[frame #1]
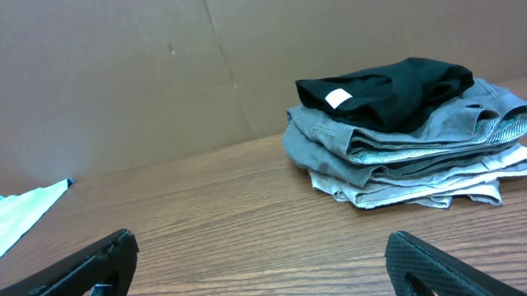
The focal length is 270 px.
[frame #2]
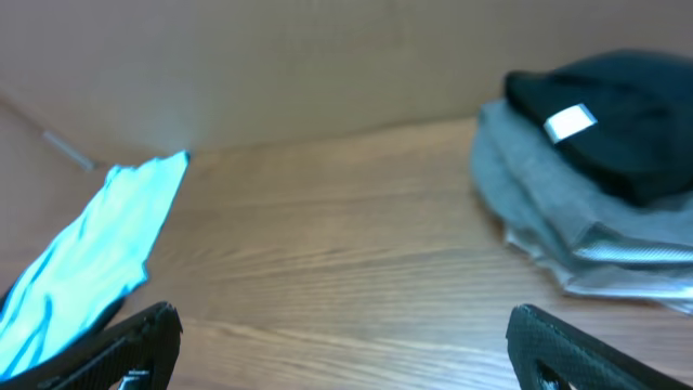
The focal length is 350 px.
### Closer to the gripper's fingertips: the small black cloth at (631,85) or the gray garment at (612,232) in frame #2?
gray garment

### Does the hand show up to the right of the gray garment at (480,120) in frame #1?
no

